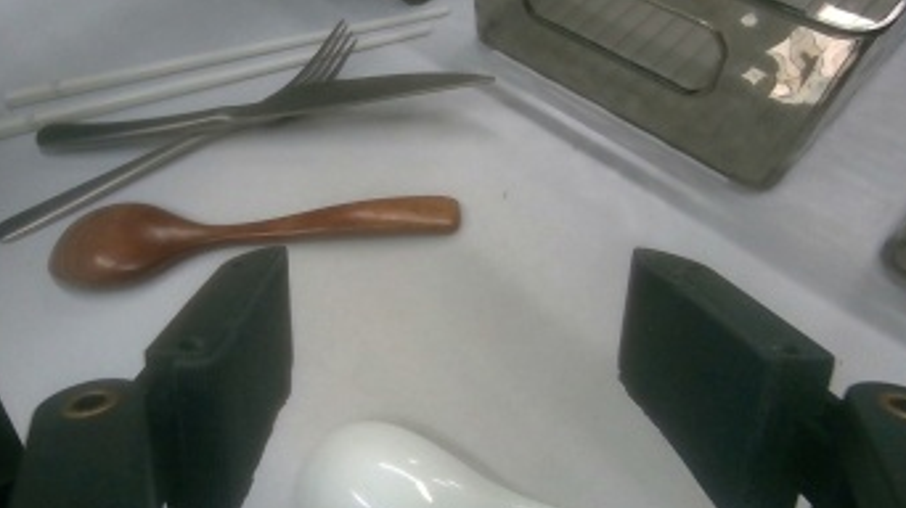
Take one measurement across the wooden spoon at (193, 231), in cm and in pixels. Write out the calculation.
Real size ≈ 16.0 cm
Edges: (51, 255), (423, 195)
Apparent size = √((423 − 51)² + (255 − 195)²) = 377 px
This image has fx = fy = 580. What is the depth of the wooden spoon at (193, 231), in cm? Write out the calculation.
Distance = focal length × real size / apparent size = 580 × 16.0 / 377 = 24.6 cm
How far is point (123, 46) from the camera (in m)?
0.326
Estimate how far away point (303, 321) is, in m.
0.222
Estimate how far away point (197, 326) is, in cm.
7.6
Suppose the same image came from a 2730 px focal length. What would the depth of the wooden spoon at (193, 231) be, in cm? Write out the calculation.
Distance = focal length × real size / apparent size = 2730 × 16.0 / 377 = 115.9 cm
